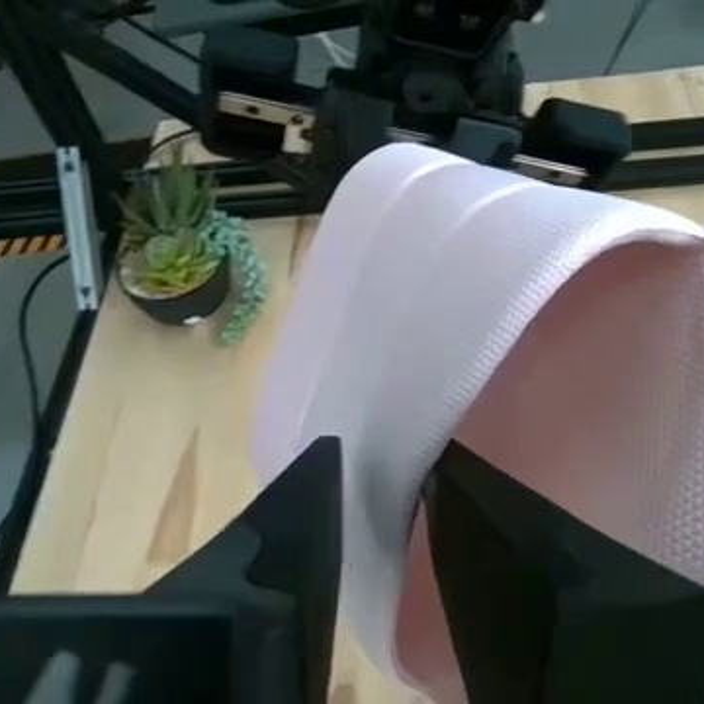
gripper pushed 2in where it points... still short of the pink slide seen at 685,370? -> No
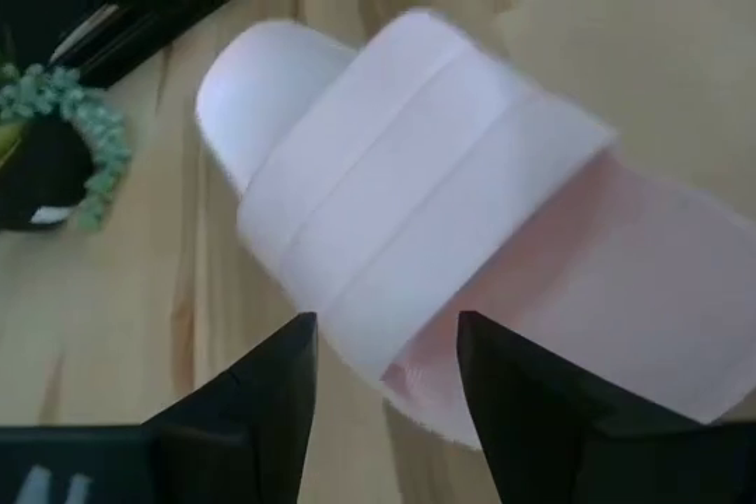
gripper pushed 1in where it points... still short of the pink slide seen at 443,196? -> No
